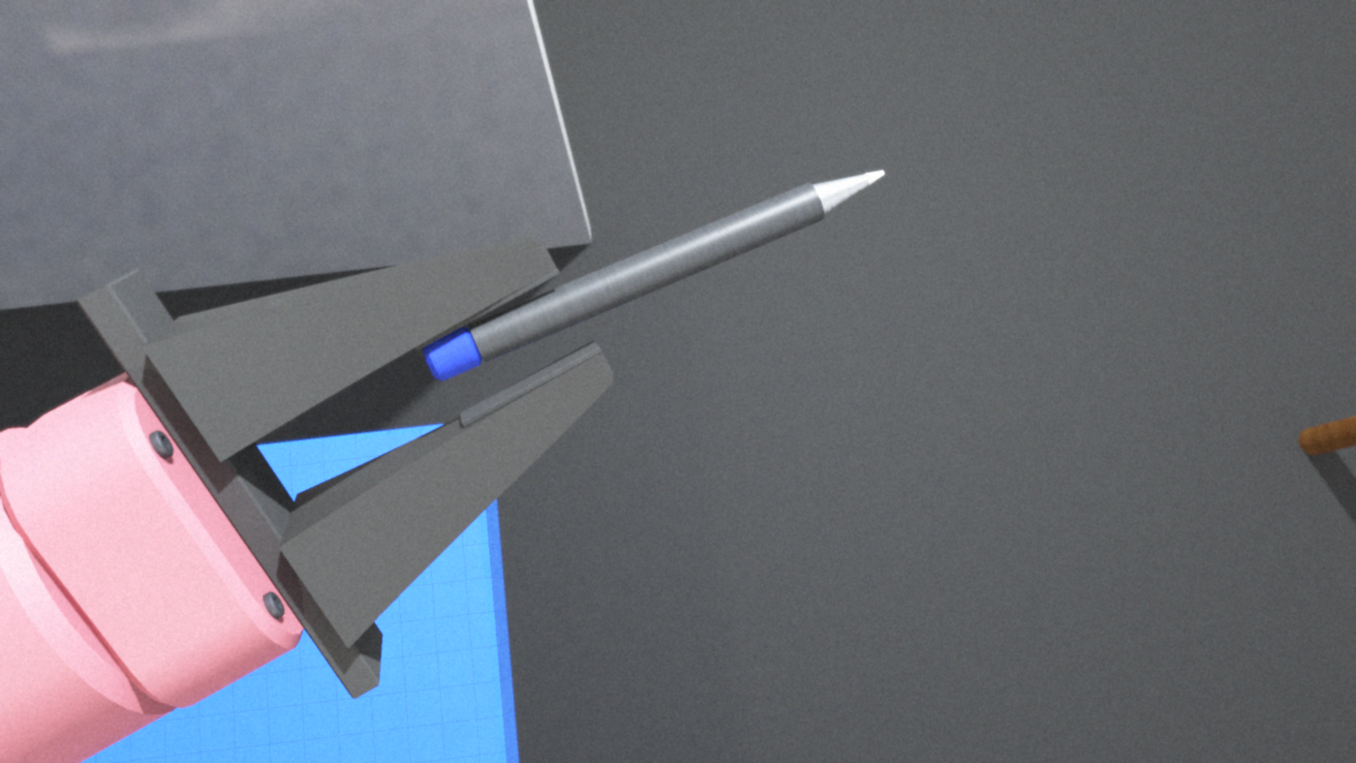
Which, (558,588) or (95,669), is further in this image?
(558,588)

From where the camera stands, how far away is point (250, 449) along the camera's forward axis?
0.209 m

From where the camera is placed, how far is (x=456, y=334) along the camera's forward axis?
206 mm

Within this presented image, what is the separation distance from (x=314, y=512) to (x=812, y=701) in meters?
0.956

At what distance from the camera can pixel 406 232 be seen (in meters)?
1.085

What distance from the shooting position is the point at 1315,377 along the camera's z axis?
1150 mm

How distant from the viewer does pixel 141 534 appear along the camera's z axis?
18.0 centimetres

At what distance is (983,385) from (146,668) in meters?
1.050

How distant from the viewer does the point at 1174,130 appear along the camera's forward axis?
1203mm

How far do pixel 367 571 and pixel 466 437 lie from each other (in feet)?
0.099

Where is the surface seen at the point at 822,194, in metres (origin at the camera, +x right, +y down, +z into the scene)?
(0.028, -0.037, 0.215)

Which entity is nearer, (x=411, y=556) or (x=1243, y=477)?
(x=411, y=556)

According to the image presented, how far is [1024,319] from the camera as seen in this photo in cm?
116.4

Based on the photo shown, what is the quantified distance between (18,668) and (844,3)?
1194mm

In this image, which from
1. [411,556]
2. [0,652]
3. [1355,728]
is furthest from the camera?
[1355,728]

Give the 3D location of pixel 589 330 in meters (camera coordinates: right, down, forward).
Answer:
(-0.094, -0.054, 1.164)

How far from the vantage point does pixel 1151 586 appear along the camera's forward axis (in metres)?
1.111

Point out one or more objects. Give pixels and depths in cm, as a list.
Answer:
- pen (638, 275): 20.9 cm
